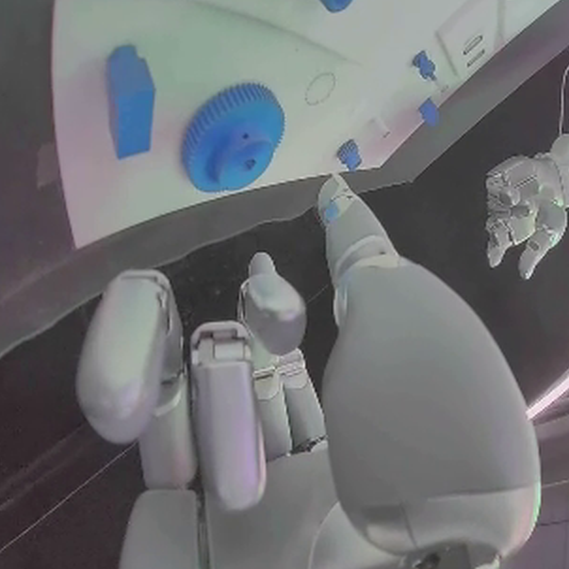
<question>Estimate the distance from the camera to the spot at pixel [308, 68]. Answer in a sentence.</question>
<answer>In this image, the depth of the spot at pixel [308, 68] is roughly 0.127 meters.</answer>
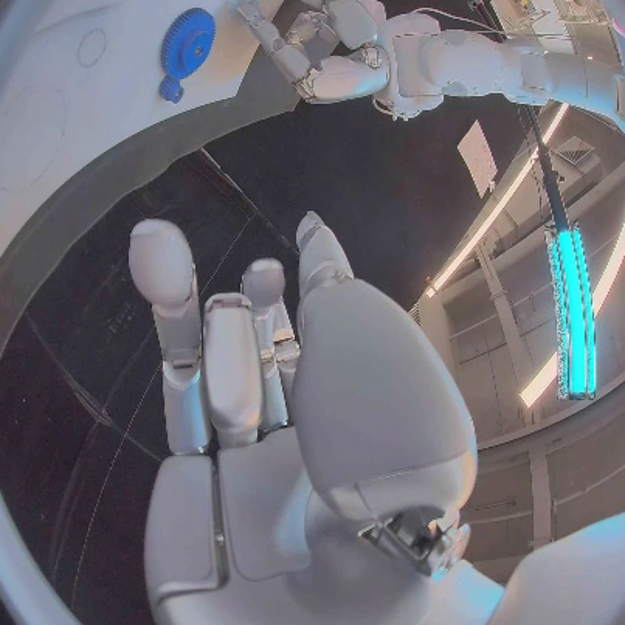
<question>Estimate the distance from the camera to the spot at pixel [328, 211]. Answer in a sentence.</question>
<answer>In this image, the depth of the spot at pixel [328, 211] is roughly 0.933 meters.</answer>
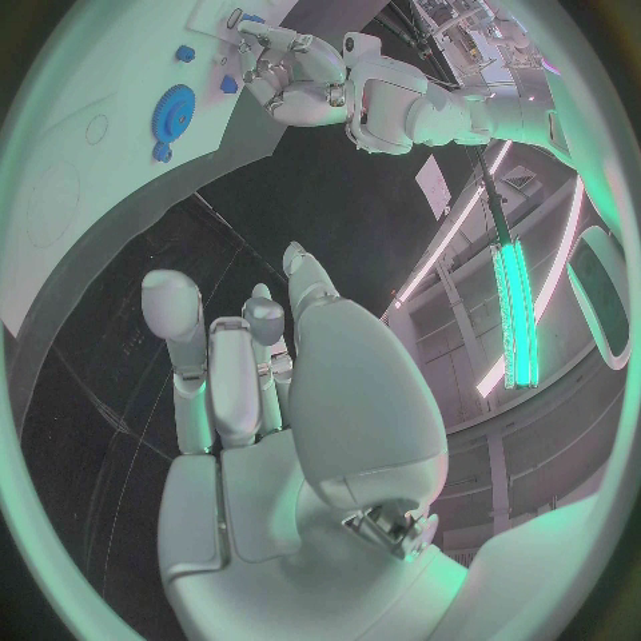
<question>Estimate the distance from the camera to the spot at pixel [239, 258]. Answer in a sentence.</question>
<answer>In this image, the depth of the spot at pixel [239, 258] is roughly 0.863 meters.</answer>
